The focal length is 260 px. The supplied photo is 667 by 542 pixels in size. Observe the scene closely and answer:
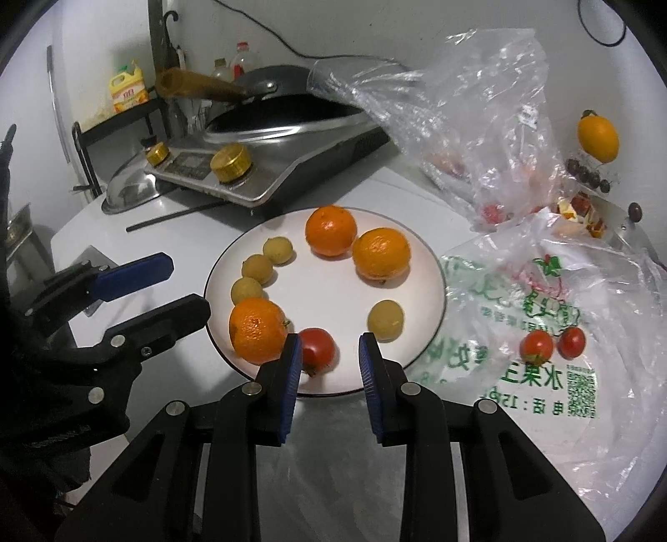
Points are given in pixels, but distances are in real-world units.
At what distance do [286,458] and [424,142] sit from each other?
367 millimetres

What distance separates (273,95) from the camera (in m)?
0.34

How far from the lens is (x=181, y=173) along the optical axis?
0.27 m

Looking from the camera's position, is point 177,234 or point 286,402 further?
point 177,234

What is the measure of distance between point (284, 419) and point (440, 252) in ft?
0.73

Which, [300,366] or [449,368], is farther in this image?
[449,368]

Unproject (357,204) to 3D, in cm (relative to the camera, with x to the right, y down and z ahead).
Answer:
(3.4, -8.4, 30.8)

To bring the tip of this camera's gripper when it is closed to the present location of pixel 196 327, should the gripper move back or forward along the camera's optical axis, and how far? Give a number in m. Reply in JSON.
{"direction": "back", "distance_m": 0.021}

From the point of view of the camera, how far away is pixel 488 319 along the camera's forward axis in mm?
178

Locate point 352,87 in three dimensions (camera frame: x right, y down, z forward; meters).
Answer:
(0.034, -0.275, 0.309)

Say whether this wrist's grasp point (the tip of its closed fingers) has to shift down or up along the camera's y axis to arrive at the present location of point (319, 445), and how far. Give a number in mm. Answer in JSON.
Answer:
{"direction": "down", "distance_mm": 63}

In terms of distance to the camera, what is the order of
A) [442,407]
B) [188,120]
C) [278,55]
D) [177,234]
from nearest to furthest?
[442,407] < [177,234] < [278,55] < [188,120]

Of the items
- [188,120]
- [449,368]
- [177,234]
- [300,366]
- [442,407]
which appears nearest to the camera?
[442,407]

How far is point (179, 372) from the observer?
0.16 meters

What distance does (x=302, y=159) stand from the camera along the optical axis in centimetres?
22.4

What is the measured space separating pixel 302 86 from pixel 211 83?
19.6 cm

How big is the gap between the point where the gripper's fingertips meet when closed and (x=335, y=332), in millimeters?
48

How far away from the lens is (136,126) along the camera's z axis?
2.399 ft

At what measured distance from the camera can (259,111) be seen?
324mm

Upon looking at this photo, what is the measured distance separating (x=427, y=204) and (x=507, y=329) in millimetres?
191

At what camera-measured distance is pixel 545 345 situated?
0.439ft

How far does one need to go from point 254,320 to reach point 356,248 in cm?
9.2

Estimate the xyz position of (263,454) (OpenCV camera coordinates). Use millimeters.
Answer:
(-39, 108, 121)

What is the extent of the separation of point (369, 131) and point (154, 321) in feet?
1.08

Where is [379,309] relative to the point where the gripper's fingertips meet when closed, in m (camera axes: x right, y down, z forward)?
(0.031, -0.013, 0.033)

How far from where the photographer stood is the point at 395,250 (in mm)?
178

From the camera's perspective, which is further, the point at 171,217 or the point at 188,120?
the point at 188,120
